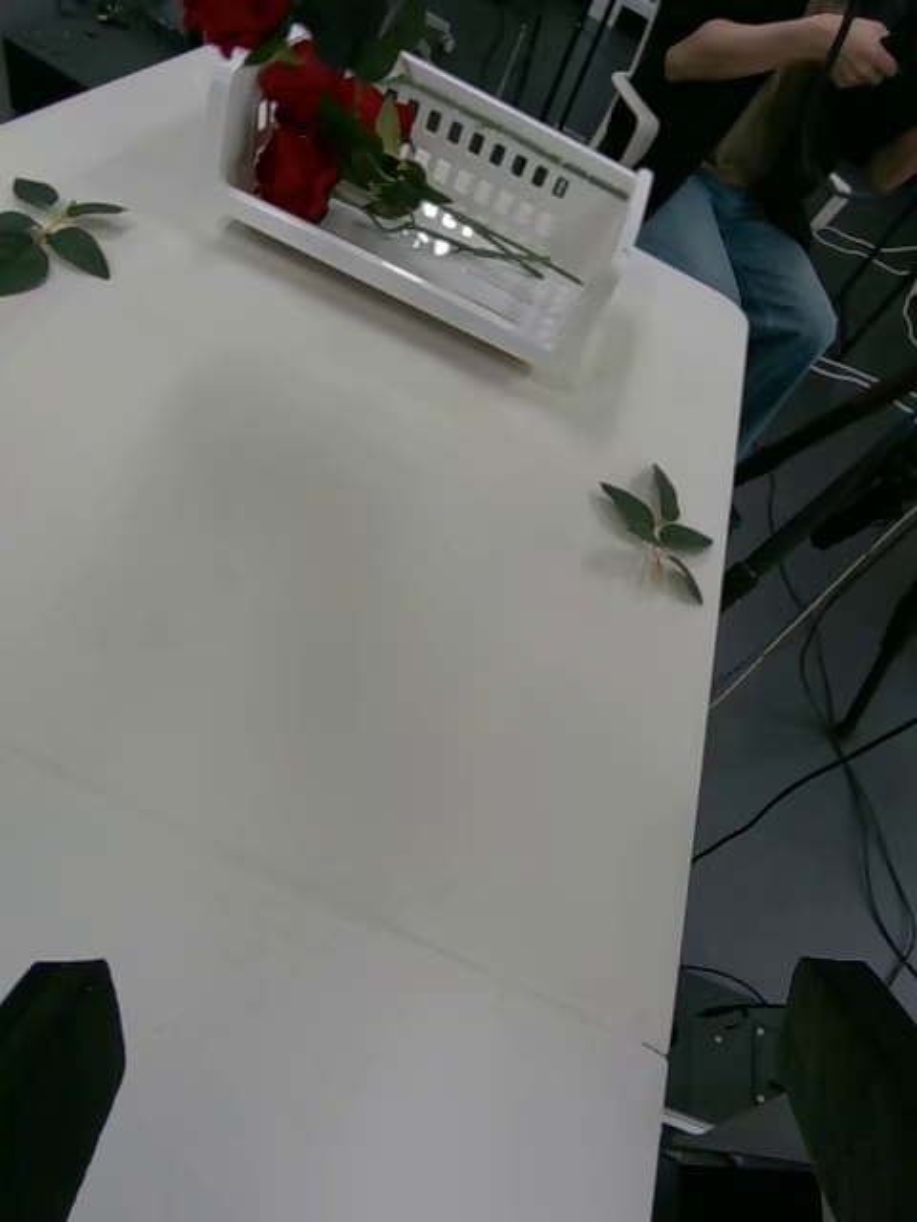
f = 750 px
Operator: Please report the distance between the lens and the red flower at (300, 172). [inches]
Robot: 25.4
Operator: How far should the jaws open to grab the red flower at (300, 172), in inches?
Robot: 2.6
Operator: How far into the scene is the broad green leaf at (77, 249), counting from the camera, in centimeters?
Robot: 58.1
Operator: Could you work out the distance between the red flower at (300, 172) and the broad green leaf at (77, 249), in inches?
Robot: 7.9
